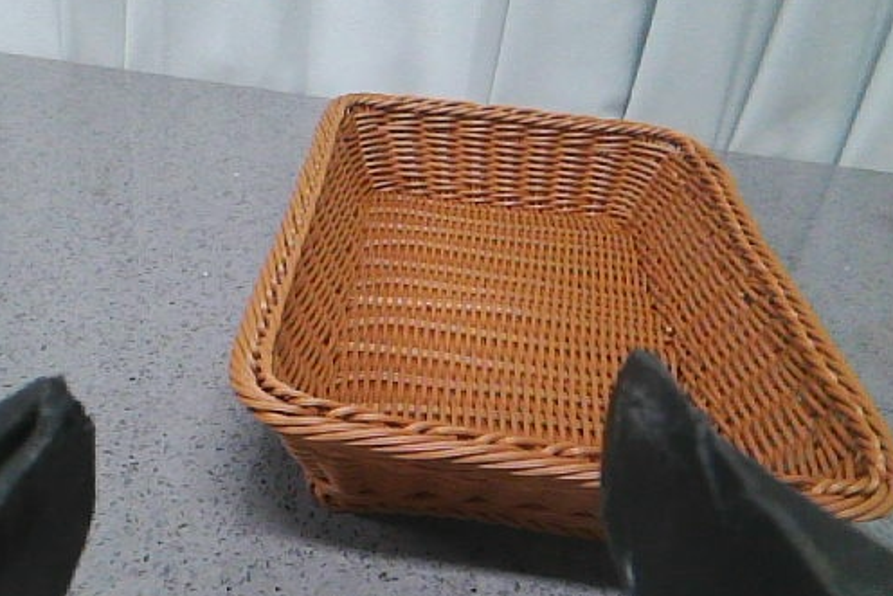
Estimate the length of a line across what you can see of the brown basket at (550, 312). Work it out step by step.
Real size ≈ 24.6 cm
Edges: (255, 290), (842, 353)
Size in the image = √((842 − 255)² + (353 − 290)²) = 590 px
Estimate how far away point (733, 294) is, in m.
0.44
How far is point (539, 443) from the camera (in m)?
0.30
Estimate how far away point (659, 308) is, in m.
0.49
